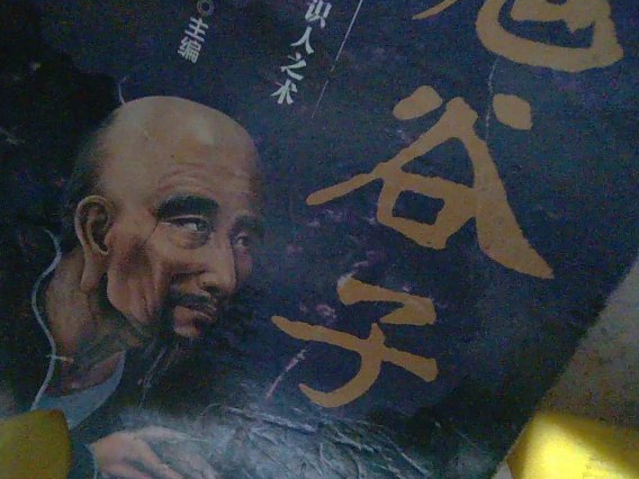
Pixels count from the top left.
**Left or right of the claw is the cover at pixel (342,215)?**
right

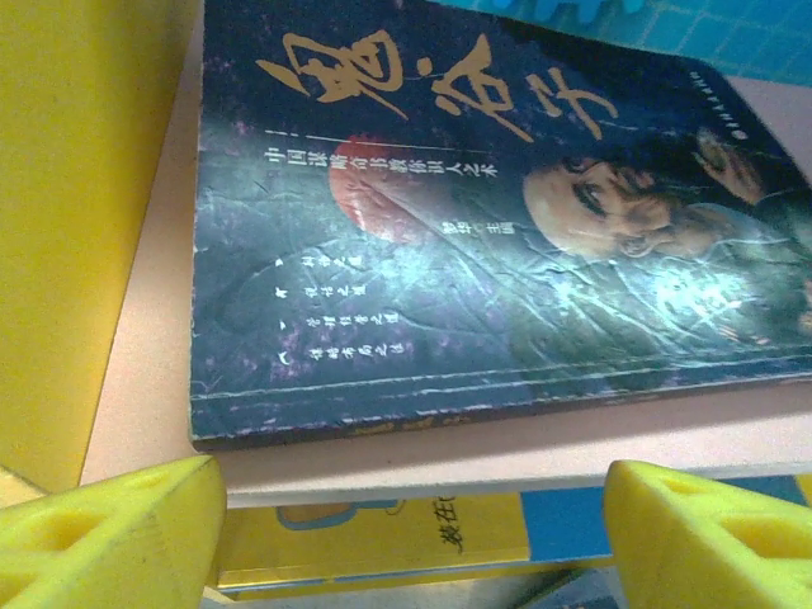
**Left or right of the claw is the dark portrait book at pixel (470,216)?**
right

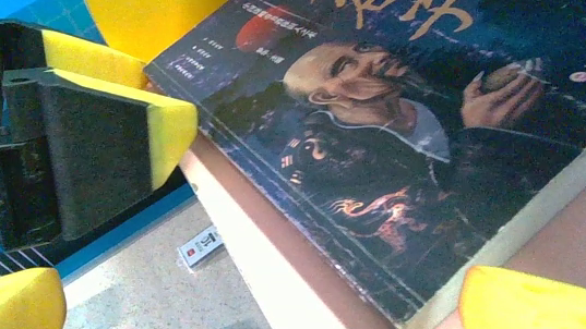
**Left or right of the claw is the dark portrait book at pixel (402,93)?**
right

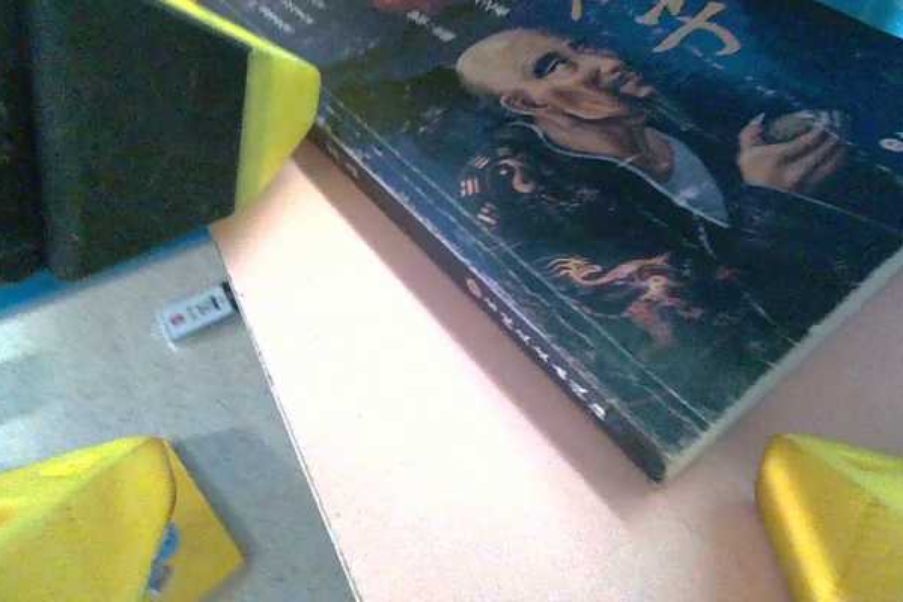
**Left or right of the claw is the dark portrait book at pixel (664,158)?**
right

